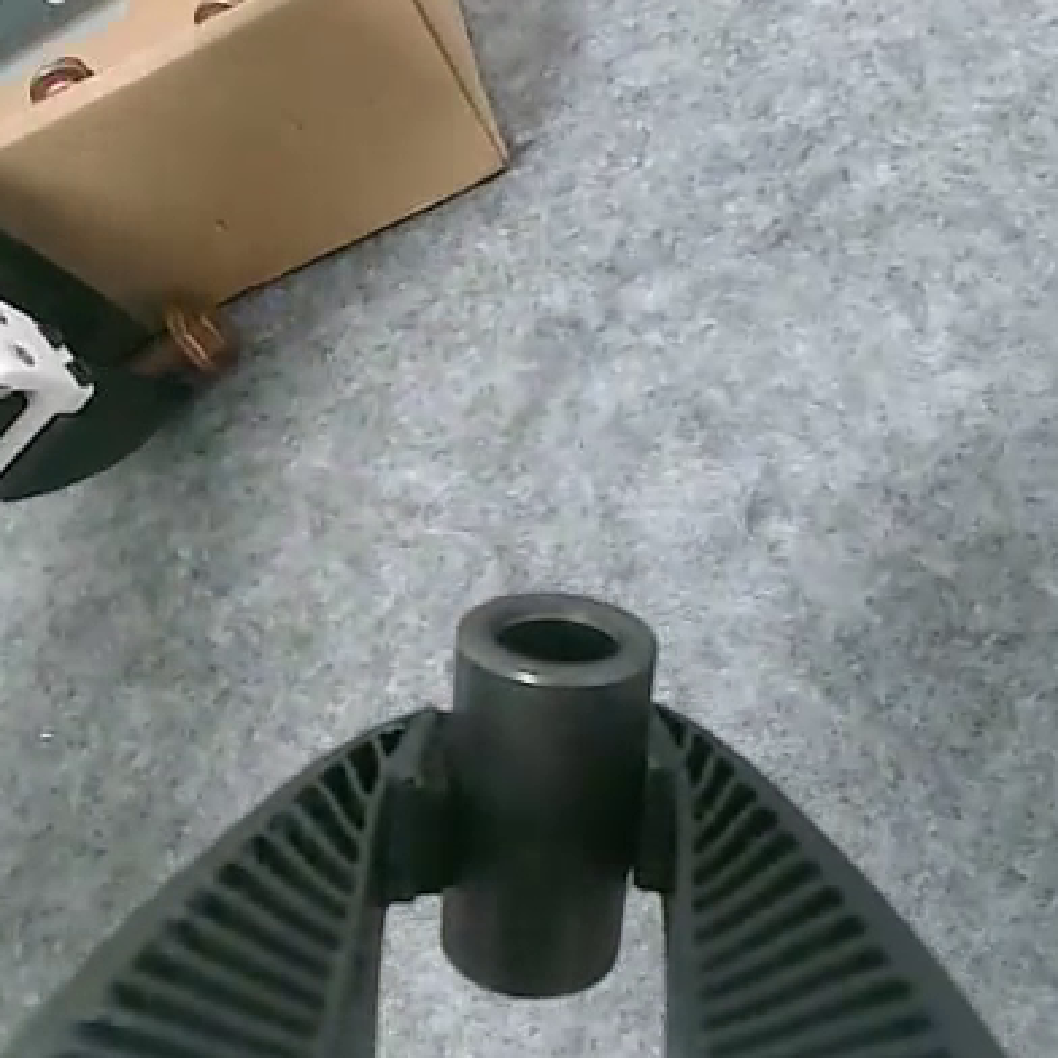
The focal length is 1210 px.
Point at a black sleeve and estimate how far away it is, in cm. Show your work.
Position in the image: (554, 848)
Edge pixels: (531, 997), (557, 596)
Size in pixels = sqrt((557 - 531)**2 + (997 - 596)**2) = 402 px
True size ~ 4.2 cm
Depth = focal length * true size / size in pixels = 1210 * 4.2 / 402 = 12.6 cm
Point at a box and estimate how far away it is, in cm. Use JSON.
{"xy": [230, 120], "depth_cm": 26.6}
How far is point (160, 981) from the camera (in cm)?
8.8
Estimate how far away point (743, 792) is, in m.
0.115
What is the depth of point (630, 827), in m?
0.123
